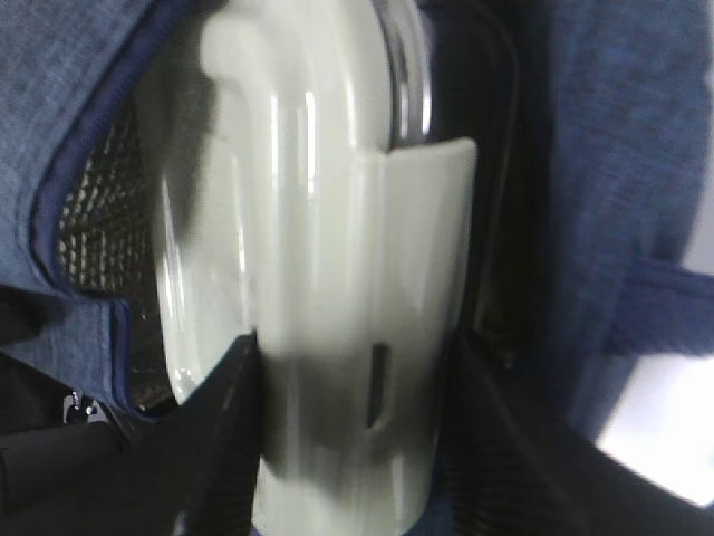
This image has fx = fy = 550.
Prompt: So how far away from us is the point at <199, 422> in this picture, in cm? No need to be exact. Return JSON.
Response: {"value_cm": 8}

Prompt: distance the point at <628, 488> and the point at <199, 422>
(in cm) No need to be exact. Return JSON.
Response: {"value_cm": 6}

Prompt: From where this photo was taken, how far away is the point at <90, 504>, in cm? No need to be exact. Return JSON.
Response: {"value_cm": 7}

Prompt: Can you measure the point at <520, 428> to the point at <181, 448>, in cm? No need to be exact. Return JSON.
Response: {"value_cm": 5}

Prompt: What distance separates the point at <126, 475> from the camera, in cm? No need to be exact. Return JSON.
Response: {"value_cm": 7}

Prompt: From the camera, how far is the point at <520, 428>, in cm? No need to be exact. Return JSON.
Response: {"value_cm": 8}

